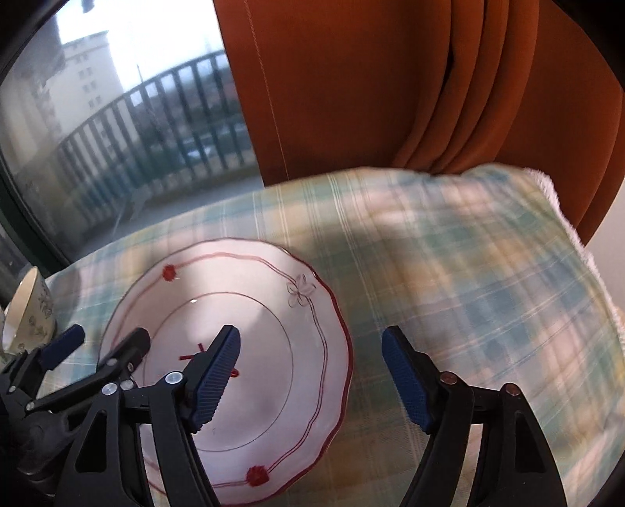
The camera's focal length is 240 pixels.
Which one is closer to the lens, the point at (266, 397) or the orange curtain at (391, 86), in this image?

point at (266, 397)

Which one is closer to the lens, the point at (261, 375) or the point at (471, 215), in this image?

point at (261, 375)

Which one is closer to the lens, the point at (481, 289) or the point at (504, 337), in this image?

point at (504, 337)

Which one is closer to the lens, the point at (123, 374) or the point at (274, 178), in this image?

point at (123, 374)

